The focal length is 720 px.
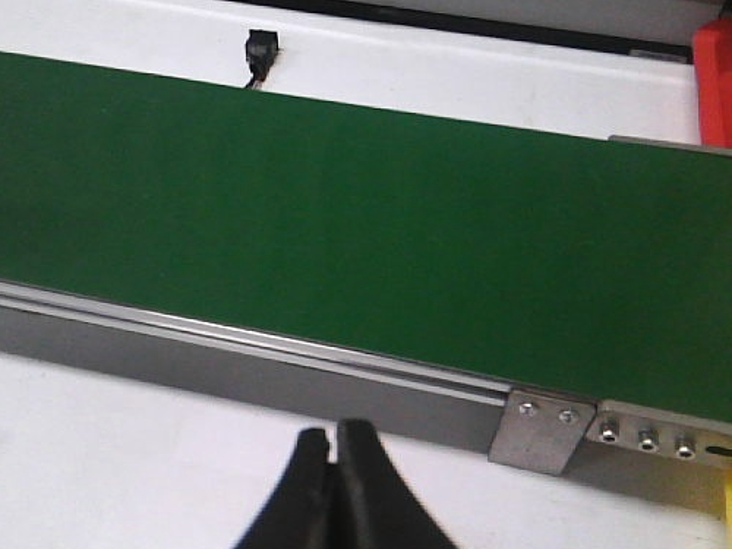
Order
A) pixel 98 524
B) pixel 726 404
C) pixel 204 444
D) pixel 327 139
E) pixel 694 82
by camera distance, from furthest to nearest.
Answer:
pixel 694 82
pixel 327 139
pixel 204 444
pixel 98 524
pixel 726 404

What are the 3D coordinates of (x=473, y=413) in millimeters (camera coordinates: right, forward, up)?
(46, 312, -60)

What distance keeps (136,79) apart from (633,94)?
324 millimetres

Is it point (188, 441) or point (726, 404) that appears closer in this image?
point (726, 404)

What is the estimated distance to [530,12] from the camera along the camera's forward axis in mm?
527

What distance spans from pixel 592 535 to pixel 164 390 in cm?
21.3

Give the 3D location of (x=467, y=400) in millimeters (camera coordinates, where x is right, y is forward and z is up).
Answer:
(42, 304, -53)

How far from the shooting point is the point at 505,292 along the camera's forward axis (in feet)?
1.04

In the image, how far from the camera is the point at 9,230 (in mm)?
334

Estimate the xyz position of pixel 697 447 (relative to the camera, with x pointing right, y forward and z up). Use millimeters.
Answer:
(128, 287, -67)

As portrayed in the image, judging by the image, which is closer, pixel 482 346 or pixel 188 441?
pixel 482 346

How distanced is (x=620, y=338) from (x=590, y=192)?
0.08 meters

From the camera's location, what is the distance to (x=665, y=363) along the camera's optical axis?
29.7cm

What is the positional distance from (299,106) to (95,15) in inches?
10.28

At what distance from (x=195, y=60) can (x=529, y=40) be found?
0.798ft

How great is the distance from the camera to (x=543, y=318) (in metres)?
0.31

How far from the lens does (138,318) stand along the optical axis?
1.028 feet

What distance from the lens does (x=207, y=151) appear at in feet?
1.20

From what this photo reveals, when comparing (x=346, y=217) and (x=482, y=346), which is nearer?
(x=482, y=346)

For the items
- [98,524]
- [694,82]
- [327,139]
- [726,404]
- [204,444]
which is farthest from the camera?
[694,82]

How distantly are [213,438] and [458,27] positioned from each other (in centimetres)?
35.8

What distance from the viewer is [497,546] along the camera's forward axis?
1.050 feet

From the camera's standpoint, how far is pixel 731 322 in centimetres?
31.0
